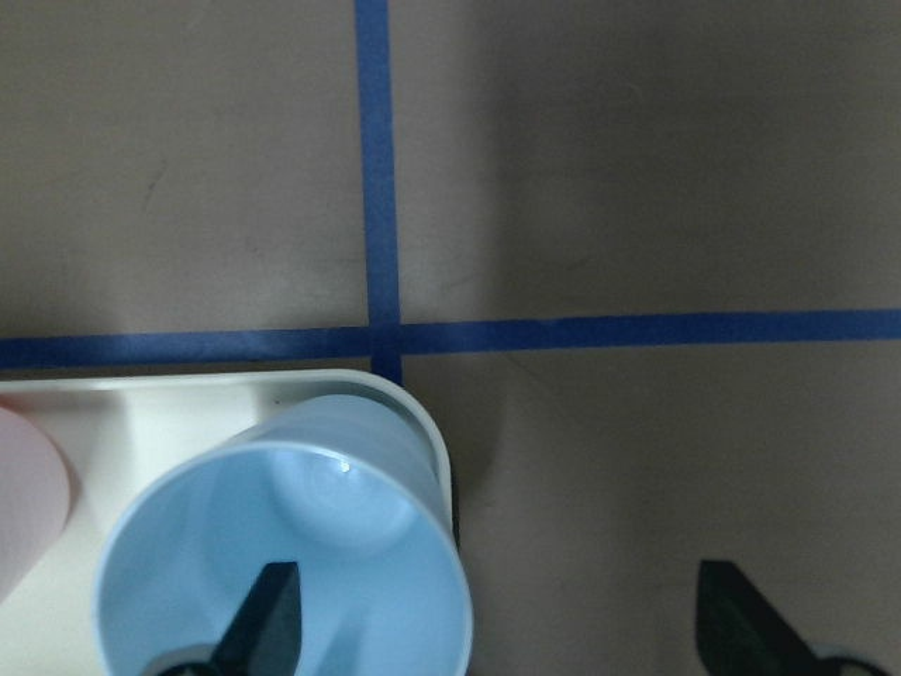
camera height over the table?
about 8.1 in

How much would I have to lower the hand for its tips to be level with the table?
about 2.3 in

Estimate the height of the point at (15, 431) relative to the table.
about 0.6 in

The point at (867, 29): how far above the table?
about 0.0 in

